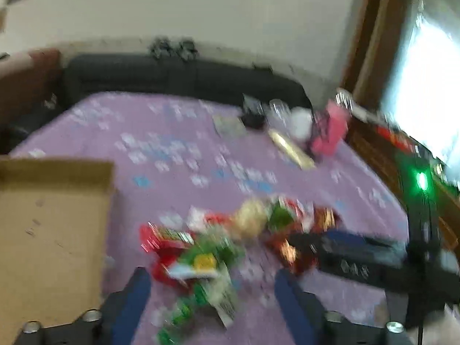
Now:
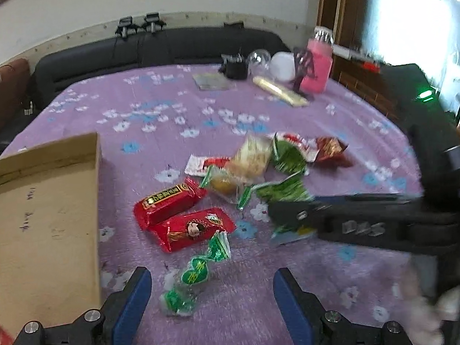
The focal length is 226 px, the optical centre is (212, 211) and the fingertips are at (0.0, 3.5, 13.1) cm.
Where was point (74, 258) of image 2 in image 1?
[76, 277]
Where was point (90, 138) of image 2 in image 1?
[107, 166]
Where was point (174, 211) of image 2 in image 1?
[173, 254]
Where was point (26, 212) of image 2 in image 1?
[34, 219]
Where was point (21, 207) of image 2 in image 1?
[29, 212]
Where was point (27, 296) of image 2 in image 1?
[25, 301]
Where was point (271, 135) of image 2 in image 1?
[273, 198]
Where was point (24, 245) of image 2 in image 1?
[28, 250]
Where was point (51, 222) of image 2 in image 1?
[57, 237]
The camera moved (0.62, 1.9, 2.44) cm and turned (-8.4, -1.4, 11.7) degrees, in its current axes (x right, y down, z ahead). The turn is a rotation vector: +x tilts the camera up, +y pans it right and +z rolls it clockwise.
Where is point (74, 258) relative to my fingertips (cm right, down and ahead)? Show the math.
Same point in image 1: (76, 277)
Lens distortion: significant, but it mostly cancels in the depth
Without the rotation = (76, 277) rotated by (8.4, 1.4, -11.7) degrees = (100, 266)
Shift in x = 100 - 74 = 26 px
Pixels from centre = 100 - 212 = -112 px
Depth = (focal length × move right - pixels from centre × move ahead) / shift = (226 × 0.62 - (-112) × 2.44) / 26 = (140.12 - (-273.28)) / 26 = 413.4 / 26 = 15.9 cm
Right of the camera ≈ -11.4 cm
Down from the camera ≈ 3.9 cm
From the fingertips = (right, down, depth) - fingertips = (-11.4, 3.9, 15.9) - (0.0, 3.5, 13.1) = (-11.4, 0.4, 2.8) cm
Between the fingers? no
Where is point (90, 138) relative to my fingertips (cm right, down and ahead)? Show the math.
Same point in image 1: (107, 166)
Lens distortion: too large to triangulate
Depth ≈ 23.7 cm
Right of the camera ≈ -15.0 cm
Down from the camera ≈ -8.8 cm
From the fingertips = (right, down, depth) - fingertips = (-15.0, -8.8, 23.7) - (0.0, 3.5, 13.1) = (-15.0, -12.3, 10.6) cm
Between the fingers? no
